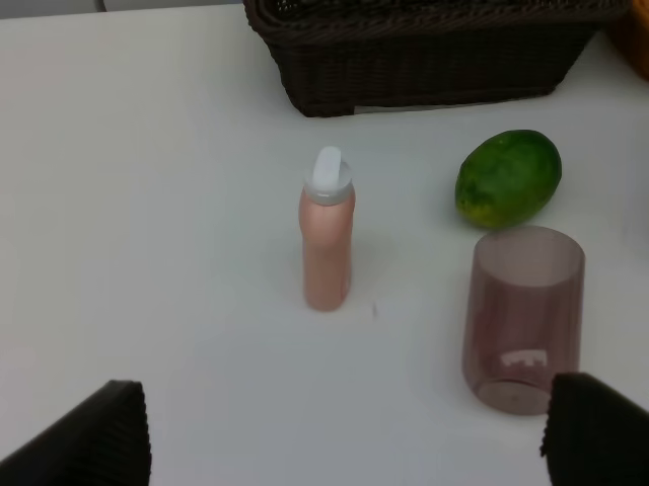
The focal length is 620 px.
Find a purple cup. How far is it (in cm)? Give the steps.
Location: (522, 319)
Opposite edges: (514, 414), (534, 226)
Apparent span = √((534 - 514)² + (414 - 226)²) = 189 px
Physical span ≈ 10.9 cm
Distance from the camera = focal length × physical span / apparent span = 620 × 10.9 / 189 = 35.8 cm
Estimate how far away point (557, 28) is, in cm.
46.4
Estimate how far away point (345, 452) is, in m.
0.352
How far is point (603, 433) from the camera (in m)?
0.094
